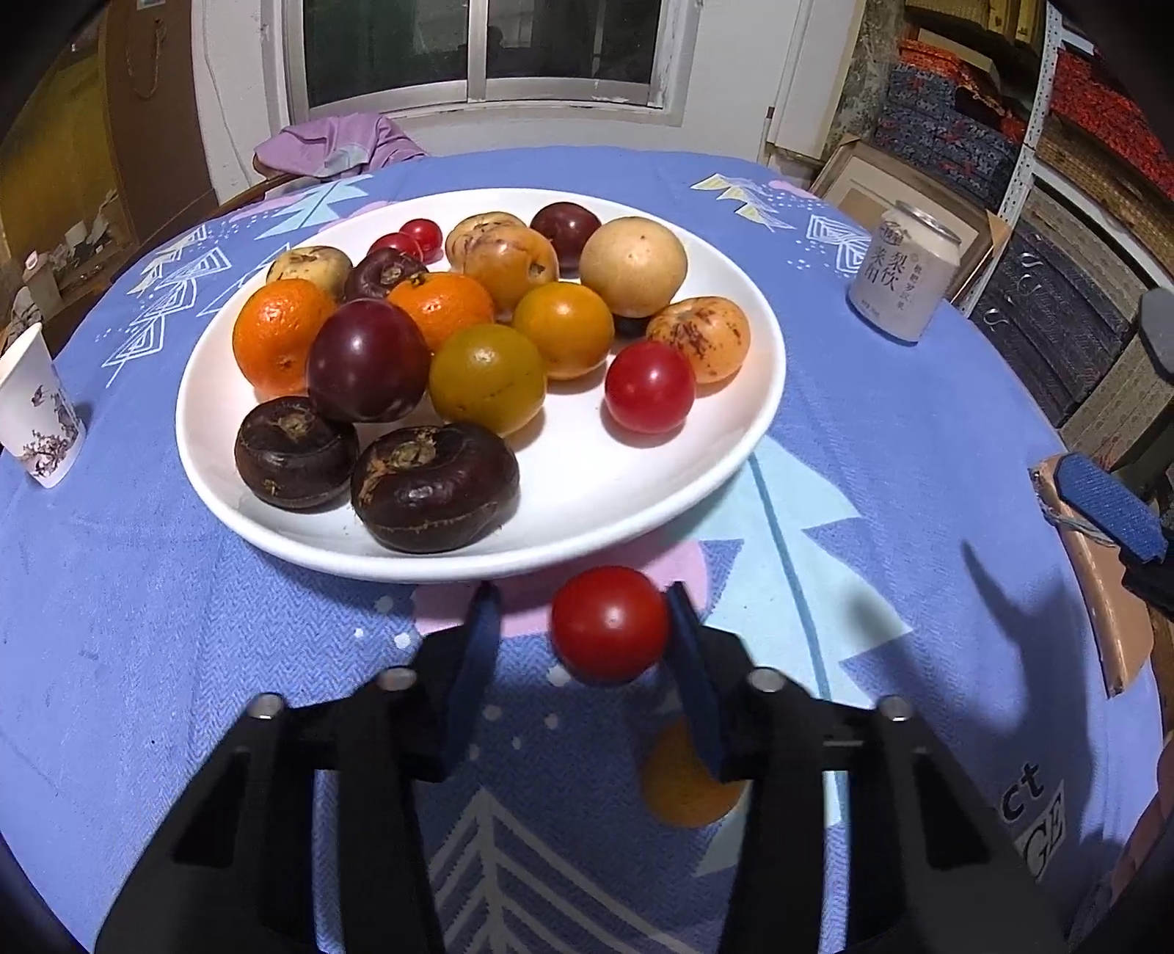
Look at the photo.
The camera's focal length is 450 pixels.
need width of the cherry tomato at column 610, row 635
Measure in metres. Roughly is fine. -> ~0.03 metres
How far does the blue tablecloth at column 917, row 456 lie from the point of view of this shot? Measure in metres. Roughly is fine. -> ~0.18 metres
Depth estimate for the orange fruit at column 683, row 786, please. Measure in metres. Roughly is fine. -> ~0.08 metres
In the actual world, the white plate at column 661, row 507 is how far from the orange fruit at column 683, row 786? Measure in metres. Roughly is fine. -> ~0.07 metres
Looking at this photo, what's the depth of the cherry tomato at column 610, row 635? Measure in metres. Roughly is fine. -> ~0.10 metres
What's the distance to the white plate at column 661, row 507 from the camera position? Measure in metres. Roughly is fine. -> ~0.11 metres
